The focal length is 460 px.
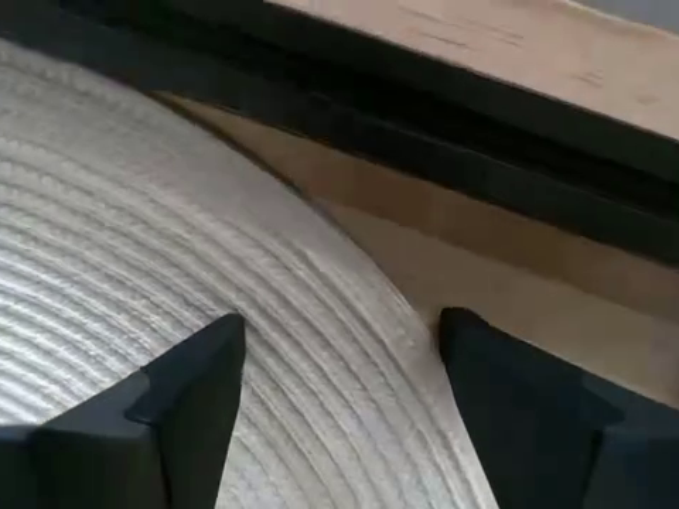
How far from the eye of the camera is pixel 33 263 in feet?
0.35

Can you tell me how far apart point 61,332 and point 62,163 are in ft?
0.14

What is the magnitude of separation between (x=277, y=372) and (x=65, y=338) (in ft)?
0.18

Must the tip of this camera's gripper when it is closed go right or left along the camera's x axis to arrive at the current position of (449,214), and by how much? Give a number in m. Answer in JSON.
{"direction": "right", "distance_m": 0.020}

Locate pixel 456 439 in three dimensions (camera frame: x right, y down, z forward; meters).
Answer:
(0.027, 0.043, 0.109)

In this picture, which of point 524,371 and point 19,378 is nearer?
point 524,371

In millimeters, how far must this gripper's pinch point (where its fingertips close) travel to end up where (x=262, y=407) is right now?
28

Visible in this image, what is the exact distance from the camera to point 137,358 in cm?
10.9

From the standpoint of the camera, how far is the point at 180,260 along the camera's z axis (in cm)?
10.4

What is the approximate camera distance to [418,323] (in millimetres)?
105

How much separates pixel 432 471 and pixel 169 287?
7.6 cm

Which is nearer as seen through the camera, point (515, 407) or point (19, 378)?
point (515, 407)

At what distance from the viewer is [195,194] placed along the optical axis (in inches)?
3.99

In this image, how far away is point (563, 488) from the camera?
68 millimetres

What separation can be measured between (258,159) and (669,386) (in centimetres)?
10.4

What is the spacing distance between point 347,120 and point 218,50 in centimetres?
2.9

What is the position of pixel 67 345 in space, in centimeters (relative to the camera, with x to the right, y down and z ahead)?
(-6.8, 2.3, 10.9)

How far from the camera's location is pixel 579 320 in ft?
0.34

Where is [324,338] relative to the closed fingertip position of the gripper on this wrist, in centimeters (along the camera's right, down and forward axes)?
(-0.7, 0.0, -0.3)

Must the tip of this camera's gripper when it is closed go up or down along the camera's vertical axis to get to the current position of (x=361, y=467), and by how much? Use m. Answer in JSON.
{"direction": "down", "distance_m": 0.033}

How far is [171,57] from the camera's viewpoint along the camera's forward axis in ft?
0.30

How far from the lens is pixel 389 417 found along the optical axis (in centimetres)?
10.9

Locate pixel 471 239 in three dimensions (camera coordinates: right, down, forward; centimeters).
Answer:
(2.8, -0.3, 10.1)

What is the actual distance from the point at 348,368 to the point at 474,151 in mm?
55

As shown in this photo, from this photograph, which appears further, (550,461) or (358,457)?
(358,457)
